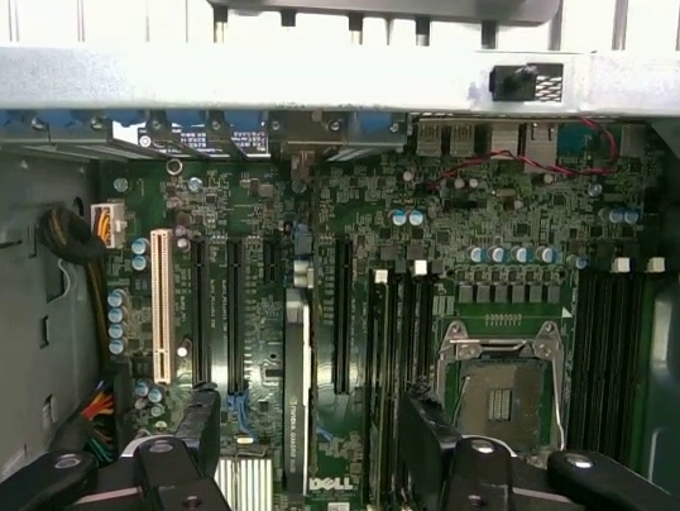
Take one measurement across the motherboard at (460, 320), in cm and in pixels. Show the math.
True span: about 30.4 cm
Edge pixels: (127, 363), (646, 296)
Apparent span = sqrt((646 - 127)^2 + (363 - 296)^2) = 523 px
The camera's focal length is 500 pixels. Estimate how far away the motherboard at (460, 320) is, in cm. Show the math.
Depth = focal length * true span / apparent span = 500 * 30.4 / 523 = 29.1 cm
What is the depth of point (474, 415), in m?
0.295
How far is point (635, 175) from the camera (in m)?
0.284
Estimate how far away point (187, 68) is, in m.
0.128
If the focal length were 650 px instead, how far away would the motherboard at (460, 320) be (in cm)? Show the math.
Depth = focal length * true span / apparent span = 650 * 30.4 / 523 = 37.8 cm
